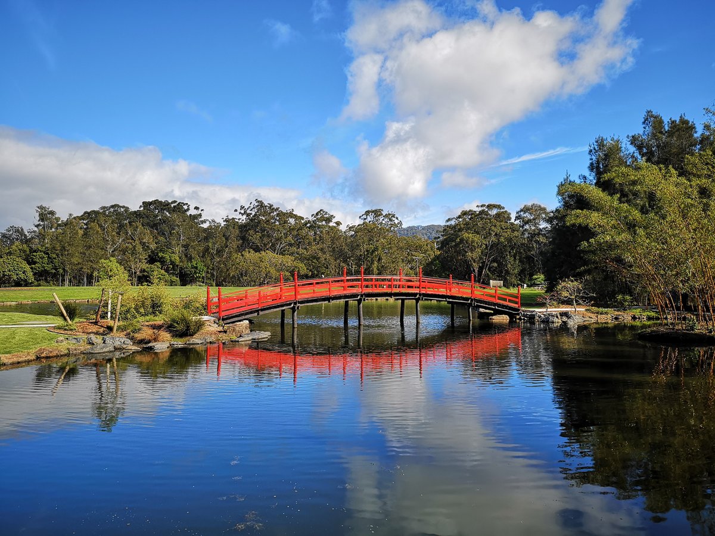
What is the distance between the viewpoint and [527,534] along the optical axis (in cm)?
680

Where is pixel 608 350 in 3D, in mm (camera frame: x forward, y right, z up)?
(21812, 11018, -3629)

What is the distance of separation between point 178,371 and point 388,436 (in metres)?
9.73

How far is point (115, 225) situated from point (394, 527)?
80.1 metres

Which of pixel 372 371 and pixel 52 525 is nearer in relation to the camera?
pixel 52 525

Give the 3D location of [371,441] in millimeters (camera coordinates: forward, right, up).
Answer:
(10328, 292, -3604)

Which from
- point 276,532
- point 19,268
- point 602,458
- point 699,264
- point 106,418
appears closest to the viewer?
point 276,532

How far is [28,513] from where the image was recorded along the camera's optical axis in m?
7.33

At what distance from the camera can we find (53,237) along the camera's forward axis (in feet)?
215

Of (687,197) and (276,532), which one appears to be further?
(687,197)

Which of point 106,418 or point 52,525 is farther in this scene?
point 106,418

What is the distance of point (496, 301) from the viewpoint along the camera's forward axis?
35.2 metres

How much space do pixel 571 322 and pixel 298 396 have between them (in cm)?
2340

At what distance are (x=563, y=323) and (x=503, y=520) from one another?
1100 inches

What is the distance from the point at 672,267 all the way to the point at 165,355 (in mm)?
22949

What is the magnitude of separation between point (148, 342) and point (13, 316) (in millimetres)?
6987

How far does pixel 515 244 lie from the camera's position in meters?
70.1

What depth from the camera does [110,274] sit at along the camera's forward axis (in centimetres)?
2491

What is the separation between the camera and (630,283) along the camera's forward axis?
35625mm

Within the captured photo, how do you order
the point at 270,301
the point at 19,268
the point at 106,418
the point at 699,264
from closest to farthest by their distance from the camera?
1. the point at 106,418
2. the point at 699,264
3. the point at 270,301
4. the point at 19,268

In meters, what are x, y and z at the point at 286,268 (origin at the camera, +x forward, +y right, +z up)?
(64.62, -9.20, -0.12)

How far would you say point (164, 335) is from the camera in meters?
23.4

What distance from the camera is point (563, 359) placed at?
2000 cm
